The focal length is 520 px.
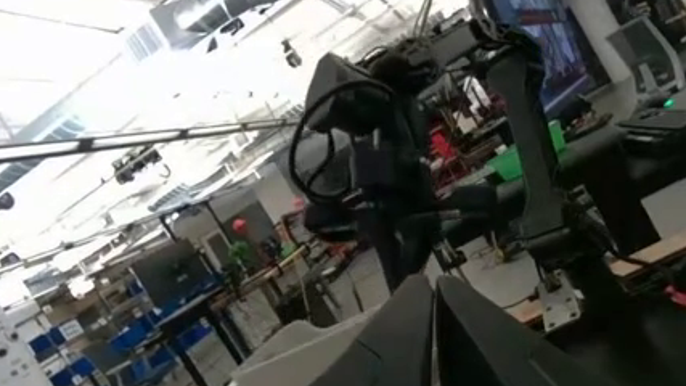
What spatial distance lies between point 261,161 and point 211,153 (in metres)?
0.454

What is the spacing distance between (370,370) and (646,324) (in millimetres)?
643

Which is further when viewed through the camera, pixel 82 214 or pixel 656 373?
pixel 82 214

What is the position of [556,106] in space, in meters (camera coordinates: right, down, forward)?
(0.441, -0.177, 1.042)

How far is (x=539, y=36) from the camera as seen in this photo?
1062 mm

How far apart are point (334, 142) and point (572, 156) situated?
64.0cm

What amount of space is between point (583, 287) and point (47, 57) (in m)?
3.958

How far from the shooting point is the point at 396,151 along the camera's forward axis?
0.499m

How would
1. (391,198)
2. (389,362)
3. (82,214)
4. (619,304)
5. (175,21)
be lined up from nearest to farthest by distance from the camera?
1. (389,362)
2. (391,198)
3. (619,304)
4. (175,21)
5. (82,214)

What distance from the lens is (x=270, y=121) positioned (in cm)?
496.2

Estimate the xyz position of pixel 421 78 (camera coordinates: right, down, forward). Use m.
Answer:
(0.086, -0.124, 0.561)

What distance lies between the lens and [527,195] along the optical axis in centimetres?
66.6

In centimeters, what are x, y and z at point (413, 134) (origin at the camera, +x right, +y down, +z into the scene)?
(7.3, -5.9, 52.7)

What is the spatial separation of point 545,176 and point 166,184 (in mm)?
4590

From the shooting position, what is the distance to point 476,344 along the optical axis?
0.071m

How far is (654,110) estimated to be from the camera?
3.793 feet

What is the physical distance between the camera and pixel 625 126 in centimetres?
109.0

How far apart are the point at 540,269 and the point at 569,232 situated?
0.072 m

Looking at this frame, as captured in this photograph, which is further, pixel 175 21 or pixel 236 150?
pixel 236 150

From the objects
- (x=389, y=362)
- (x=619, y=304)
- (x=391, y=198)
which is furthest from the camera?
(x=619, y=304)

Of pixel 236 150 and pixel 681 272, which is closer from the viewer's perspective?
pixel 681 272

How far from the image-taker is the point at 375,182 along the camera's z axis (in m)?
0.474

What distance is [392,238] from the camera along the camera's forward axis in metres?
0.485
